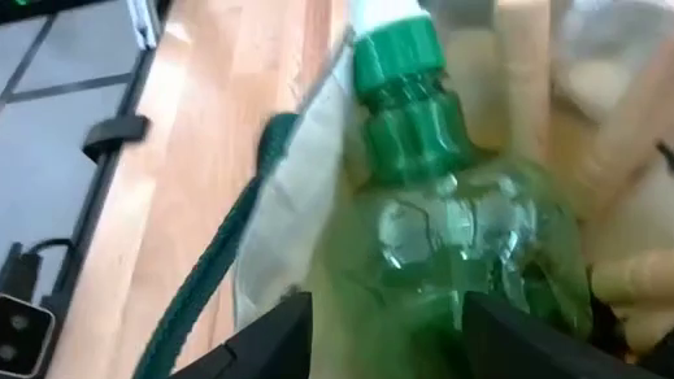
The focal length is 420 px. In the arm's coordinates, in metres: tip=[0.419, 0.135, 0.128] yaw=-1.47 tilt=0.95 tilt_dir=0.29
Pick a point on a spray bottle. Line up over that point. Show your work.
Spray bottle: pixel (460, 247)
Where the gripper would land: (389, 316)
Gap right in the picture ≈ 0.022 m
Gap up in the picture ≈ 0.016 m
Picture right, in the arm's axes = (cos(yaw), sin(yaw)) = (cos(-1.47), sin(-1.47)) = (0.101, -0.995)
Picture up, in the arm's axes = (-sin(yaw), cos(yaw)) = (0.995, 0.101)
Move = gap right · picture right + gap up · picture up = 0.022 · (0.101, -0.995) + 0.016 · (0.995, 0.101) = (0.018, -0.020) m
New position = tip + move = (0.419, 0.135) + (0.018, -0.020) = (0.437, 0.115) m
Distance to move = √(0.018² + (-0.020)²) = 0.027 m
Lined up before moving (within 0.02 m)? 0.027 ≥ 0.02, so no
